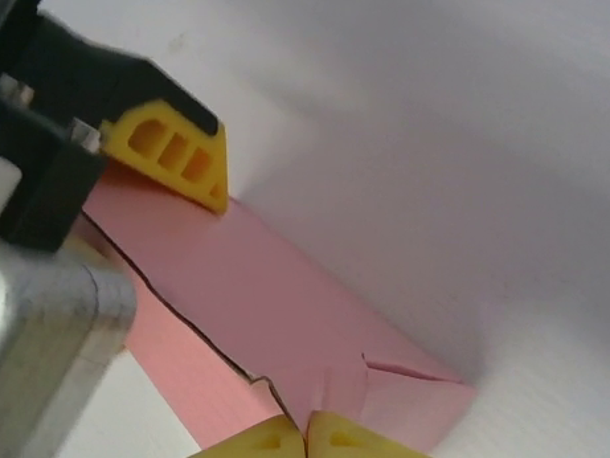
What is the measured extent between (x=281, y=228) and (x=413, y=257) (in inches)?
2.71

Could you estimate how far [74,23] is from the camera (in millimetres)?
392

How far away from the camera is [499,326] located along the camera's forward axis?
0.20 m

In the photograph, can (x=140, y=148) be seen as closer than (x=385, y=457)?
No

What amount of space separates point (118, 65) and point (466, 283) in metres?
0.15

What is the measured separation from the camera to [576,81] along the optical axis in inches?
8.26

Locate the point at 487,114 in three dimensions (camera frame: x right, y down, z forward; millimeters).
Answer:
(78, -49, 223)

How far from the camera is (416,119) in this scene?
0.24 metres

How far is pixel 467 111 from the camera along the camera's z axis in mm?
228

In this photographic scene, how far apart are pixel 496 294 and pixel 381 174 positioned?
0.243 feet

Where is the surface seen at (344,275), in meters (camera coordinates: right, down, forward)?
(0.018, 0.021, 0.234)

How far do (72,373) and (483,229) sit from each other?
0.17 meters

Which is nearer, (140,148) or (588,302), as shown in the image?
(140,148)

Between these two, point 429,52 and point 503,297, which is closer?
point 503,297

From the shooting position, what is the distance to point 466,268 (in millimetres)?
211

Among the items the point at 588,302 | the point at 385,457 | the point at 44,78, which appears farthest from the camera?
the point at 588,302

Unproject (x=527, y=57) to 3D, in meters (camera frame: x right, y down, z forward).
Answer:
(0.095, -0.073, 0.222)

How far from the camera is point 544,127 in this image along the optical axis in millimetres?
211

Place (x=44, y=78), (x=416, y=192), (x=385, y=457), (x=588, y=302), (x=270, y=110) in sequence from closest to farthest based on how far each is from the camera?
(x=385, y=457) → (x=44, y=78) → (x=588, y=302) → (x=416, y=192) → (x=270, y=110)

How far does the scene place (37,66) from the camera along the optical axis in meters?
0.12

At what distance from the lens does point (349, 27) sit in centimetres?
26.9

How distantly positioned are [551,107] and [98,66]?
174 mm

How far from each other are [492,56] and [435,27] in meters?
0.03
